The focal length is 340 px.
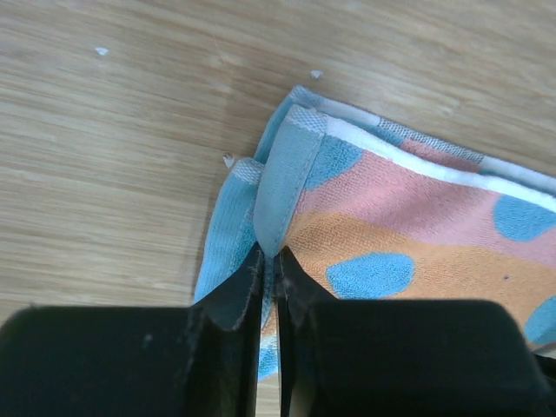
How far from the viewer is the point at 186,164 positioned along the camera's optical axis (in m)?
0.151

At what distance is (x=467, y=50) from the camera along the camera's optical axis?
0.140 metres

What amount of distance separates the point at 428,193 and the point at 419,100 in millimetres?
43

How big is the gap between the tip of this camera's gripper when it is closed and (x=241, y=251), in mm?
17

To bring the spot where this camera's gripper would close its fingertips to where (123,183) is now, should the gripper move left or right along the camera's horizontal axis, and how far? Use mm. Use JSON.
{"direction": "left", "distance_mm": 66}

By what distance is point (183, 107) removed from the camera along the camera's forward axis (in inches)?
5.47

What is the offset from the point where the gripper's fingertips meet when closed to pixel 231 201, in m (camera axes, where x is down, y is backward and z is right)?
(-0.022, 0.001, -0.017)

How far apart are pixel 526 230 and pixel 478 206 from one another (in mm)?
40

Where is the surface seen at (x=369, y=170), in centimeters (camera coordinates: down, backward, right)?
(-1.7, -15.0, 4.0)

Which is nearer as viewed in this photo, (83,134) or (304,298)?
(304,298)

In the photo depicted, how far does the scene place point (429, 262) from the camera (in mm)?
186

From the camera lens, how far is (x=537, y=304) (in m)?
0.219

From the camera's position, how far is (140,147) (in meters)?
0.145

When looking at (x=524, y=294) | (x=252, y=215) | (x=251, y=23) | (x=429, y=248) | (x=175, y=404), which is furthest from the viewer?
(x=524, y=294)

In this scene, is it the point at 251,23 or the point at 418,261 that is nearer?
the point at 251,23

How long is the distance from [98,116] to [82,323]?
12.7 centimetres

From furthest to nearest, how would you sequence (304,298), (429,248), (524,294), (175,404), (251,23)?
(524,294) > (429,248) > (251,23) > (304,298) > (175,404)

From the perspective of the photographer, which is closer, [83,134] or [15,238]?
[83,134]

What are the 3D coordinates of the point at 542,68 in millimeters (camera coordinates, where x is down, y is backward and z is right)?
(-62, -147, 115)

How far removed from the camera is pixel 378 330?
0.107 feet

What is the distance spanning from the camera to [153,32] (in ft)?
0.407

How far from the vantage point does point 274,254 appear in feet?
0.473

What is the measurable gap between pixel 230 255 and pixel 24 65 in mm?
109

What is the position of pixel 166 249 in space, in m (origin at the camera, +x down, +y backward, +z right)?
(0.020, -0.174, -0.057)

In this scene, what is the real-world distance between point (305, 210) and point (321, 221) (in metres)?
0.012

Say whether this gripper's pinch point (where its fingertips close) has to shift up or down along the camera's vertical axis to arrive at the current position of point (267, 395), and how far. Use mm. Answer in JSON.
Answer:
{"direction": "down", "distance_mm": 119}

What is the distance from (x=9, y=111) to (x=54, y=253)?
0.069 m
